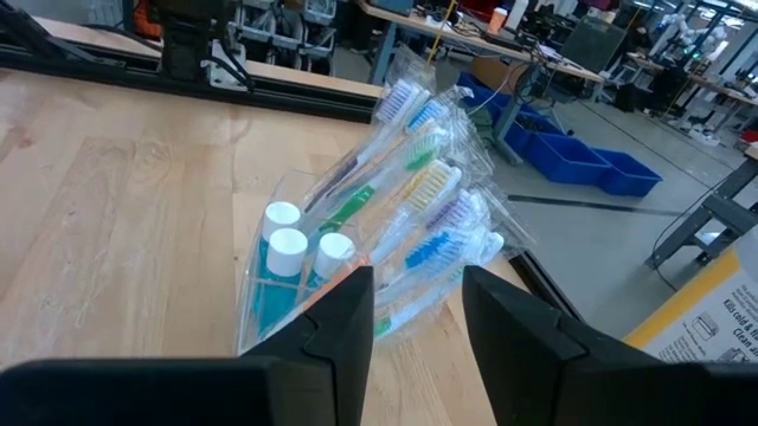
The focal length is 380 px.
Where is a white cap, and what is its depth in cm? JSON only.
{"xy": [288, 243], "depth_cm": 22.5}
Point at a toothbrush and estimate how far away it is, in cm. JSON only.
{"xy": [409, 95], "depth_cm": 23.6}
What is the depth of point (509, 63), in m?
3.110
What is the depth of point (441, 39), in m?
2.284
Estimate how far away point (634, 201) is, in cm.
310.1
